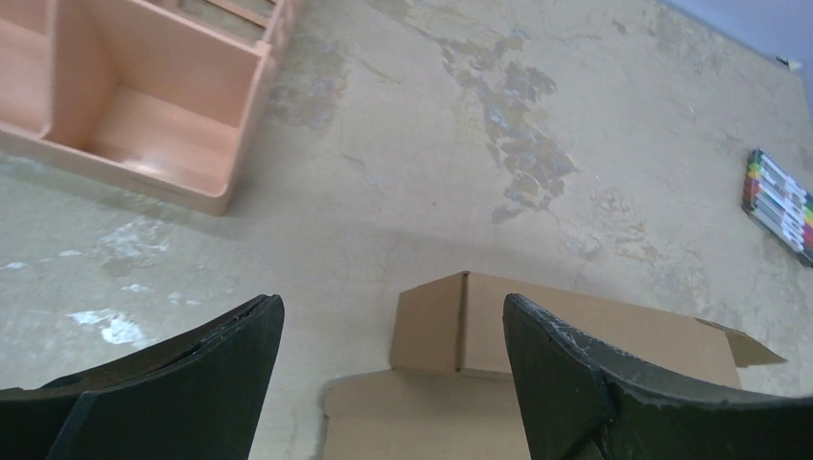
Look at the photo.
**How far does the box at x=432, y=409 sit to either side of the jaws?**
Around 2.2 centimetres right.

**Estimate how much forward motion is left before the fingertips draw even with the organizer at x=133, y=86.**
The organizer at x=133, y=86: 14.8 centimetres.

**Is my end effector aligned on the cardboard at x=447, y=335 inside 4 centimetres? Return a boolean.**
false

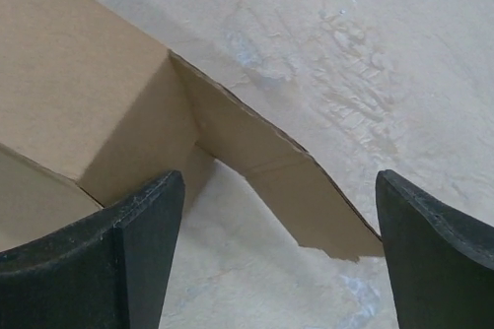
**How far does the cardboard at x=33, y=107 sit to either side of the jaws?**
Around 6.6 centimetres left.

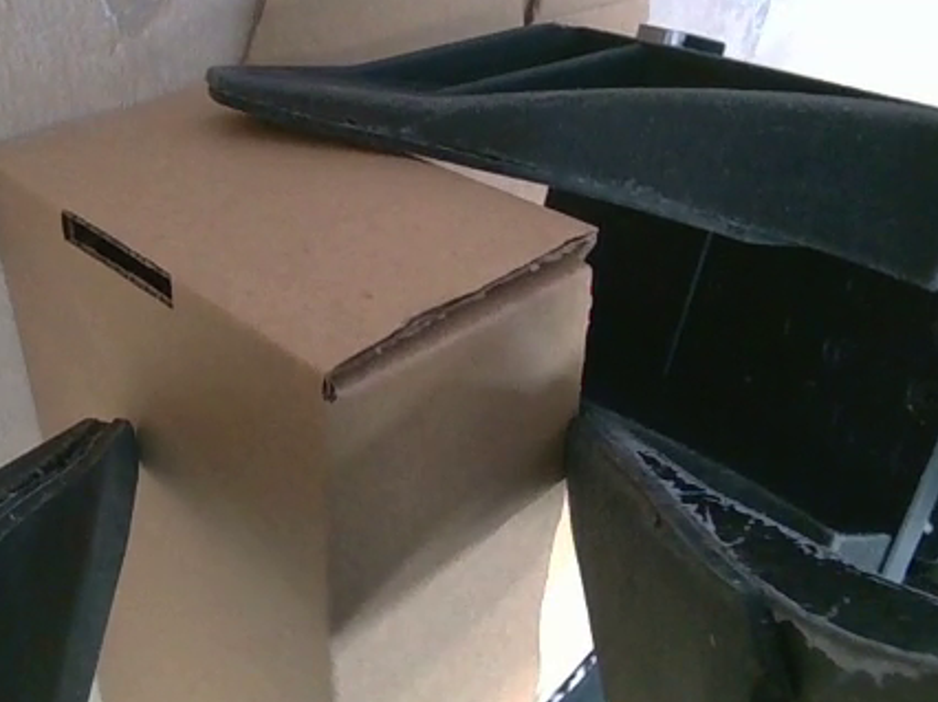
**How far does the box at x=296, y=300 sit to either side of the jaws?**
Around 0.5 centimetres left.

